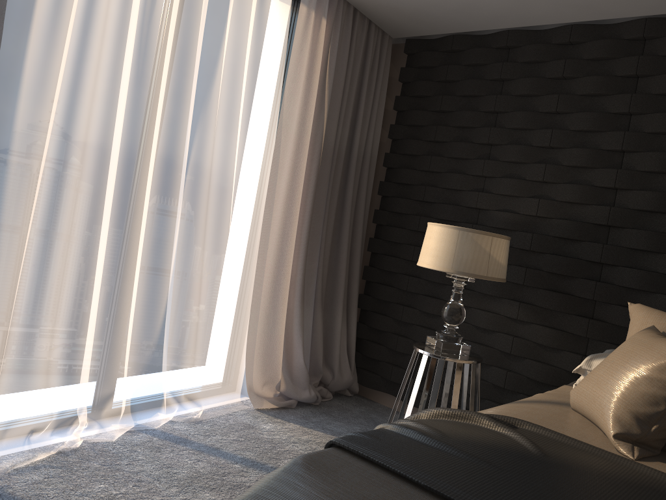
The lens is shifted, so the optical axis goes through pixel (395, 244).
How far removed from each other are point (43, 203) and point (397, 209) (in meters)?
2.13

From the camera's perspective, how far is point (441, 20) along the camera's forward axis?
354cm

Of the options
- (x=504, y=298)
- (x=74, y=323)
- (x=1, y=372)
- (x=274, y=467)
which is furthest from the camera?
(x=504, y=298)

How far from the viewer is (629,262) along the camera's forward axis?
293 centimetres

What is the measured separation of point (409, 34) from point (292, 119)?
1.17 meters

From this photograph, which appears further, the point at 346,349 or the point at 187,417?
the point at 346,349

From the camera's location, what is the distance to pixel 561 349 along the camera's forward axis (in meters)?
3.10

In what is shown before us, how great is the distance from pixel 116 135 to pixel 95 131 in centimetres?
7

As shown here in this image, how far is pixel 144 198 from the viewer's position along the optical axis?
2499 millimetres

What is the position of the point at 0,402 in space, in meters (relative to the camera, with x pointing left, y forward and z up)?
(1.53, 2.22, -0.61)

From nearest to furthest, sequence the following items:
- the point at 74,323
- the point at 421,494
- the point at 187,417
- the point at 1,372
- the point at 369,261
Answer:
the point at 421,494
the point at 1,372
the point at 74,323
the point at 187,417
the point at 369,261

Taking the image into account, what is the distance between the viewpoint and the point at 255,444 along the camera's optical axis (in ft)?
9.25

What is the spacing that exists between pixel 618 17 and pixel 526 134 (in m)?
0.77

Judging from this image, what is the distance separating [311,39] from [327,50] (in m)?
0.12

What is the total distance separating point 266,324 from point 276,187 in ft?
2.64

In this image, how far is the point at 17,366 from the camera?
7.36 feet

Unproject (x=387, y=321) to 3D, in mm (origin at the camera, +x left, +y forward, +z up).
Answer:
(58, 3822, -518)

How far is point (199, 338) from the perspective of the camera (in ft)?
9.90

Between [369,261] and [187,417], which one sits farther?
[369,261]

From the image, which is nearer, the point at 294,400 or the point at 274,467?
the point at 274,467

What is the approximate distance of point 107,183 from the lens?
2343mm

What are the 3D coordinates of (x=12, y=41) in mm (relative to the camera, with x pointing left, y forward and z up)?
(1337, 1993, 706)

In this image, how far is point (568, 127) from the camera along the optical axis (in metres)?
3.20
